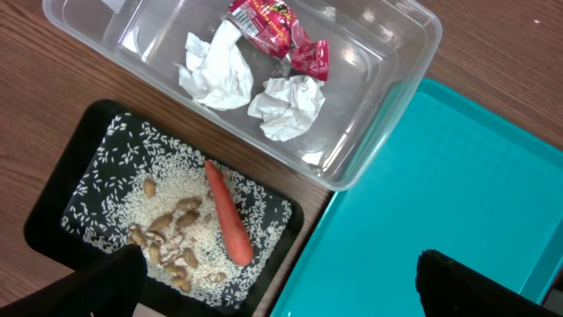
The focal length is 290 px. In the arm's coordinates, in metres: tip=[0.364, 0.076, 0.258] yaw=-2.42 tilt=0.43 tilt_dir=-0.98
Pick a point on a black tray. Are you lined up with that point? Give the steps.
Black tray: at (62, 246)
Spot straight below the gripper: (269, 180)
Offset right in the picture ~ -0.251 m
Offset up in the picture ~ -0.080 m
Picture right, in the arm's axes = (cos(yaw), sin(yaw)) = (cos(-2.42), sin(-2.42)) = (-0.751, -0.661)
Picture up, in the arm's axes = (-sin(yaw), cos(yaw)) = (0.661, -0.751)
Move = offset right * picture right + offset up * picture up = -0.251 * (-0.751, -0.661) + (-0.080) * (0.661, -0.751) = (0.136, 0.226) m
New position = tip + move = (0.364, 0.076) + (0.136, 0.226) = (0.500, 0.302) m
Distance to move = sqrt(0.136**2 + 0.226**2) = 0.264 m
Lined up (within 0.02 m)? 0.264 >= 0.02, so no
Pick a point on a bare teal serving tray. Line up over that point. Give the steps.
Bare teal serving tray: at (456, 194)
Spot straight below the gripper: (269, 180)
Offset right in the picture ~ 0.242 m
Offset up in the picture ~ -0.016 m
Picture right, in the arm's axes = (cos(yaw), sin(yaw)) = (cos(-2.42), sin(-2.42)) = (-0.751, -0.661)
Picture up, in the arm's axes = (-sin(yaw), cos(yaw)) = (0.661, -0.751)
Move = offset right * picture right + offset up * picture up = 0.242 * (-0.751, -0.661) + (-0.016) * (0.661, -0.751) = (-0.192, -0.148) m
New position = tip + move = (0.364, 0.076) + (-0.192, -0.148) = (0.172, -0.072) m
Distance to move = sqrt((-0.192)**2 + (-0.148)**2) = 0.242 m
Lined up already (within 0.02 m)? 0.242 >= 0.02, so no
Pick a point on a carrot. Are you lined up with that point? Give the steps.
Carrot: at (235, 236)
Spot straight below the gripper: (269, 180)
Offset right in the picture ~ -0.039 m
Offset up in the picture ~ -0.061 m
Picture right, in the arm's axes = (cos(yaw), sin(yaw)) = (cos(-2.42), sin(-2.42)) = (-0.751, -0.661)
Picture up, in the arm's axes = (-sin(yaw), cos(yaw)) = (0.661, -0.751)
Move = offset right * picture right + offset up * picture up = -0.039 * (-0.751, -0.661) + (-0.061) * (0.661, -0.751) = (-0.011, 0.072) m
New position = tip + move = (0.364, 0.076) + (-0.011, 0.072) = (0.353, 0.148) m
Distance to move = sqrt((-0.011)**2 + 0.072**2) = 0.073 m
Lined up (within 0.02 m)? 0.073 >= 0.02, so no
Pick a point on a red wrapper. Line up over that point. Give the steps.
Red wrapper: at (266, 21)
Spot straight below the gripper: (269, 180)
Offset right in the picture ~ -0.005 m
Offset up in the picture ~ 0.182 m
Picture right, in the arm's axes = (cos(yaw), sin(yaw)) = (cos(-2.42), sin(-2.42)) = (-0.751, -0.661)
Picture up, in the arm's axes = (-sin(yaw), cos(yaw)) = (0.661, -0.751)
Move = offset right * picture right + offset up * picture up = -0.005 * (-0.751, -0.661) + 0.182 * (0.661, -0.751) = (0.124, -0.133) m
New position = tip + move = (0.364, 0.076) + (0.124, -0.133) = (0.488, -0.057) m
Distance to move = sqrt(0.124**2 + (-0.133)**2) = 0.182 m
Lined up already (within 0.02 m)? 0.182 >= 0.02, so no
